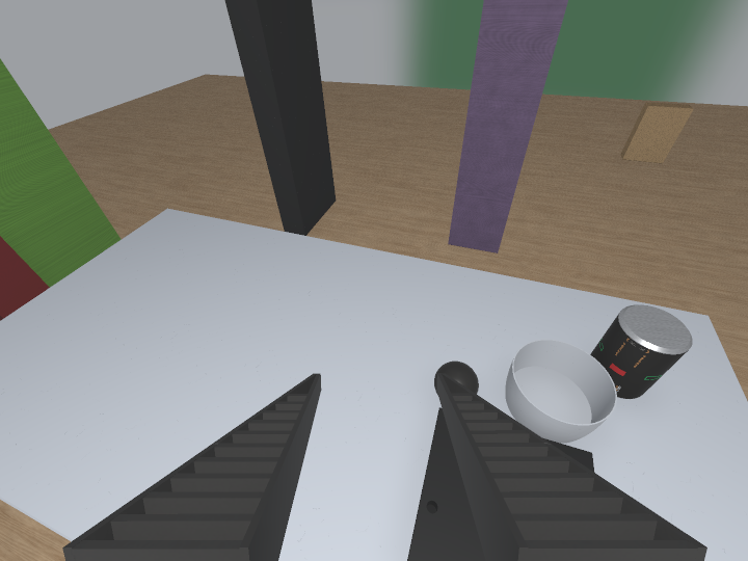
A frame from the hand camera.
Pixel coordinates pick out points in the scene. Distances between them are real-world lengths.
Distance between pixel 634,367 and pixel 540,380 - 4.2 inches
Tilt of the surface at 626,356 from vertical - 0°
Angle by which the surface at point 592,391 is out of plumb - 6°
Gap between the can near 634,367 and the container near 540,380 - 0.8 inches
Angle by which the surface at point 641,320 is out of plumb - 90°
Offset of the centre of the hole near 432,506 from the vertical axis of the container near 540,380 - 8.3 inches
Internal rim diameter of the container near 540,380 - 4.4 inches
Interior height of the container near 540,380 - 2.2 inches
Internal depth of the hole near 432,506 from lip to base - 0.6 inches
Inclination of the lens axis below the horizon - 43°
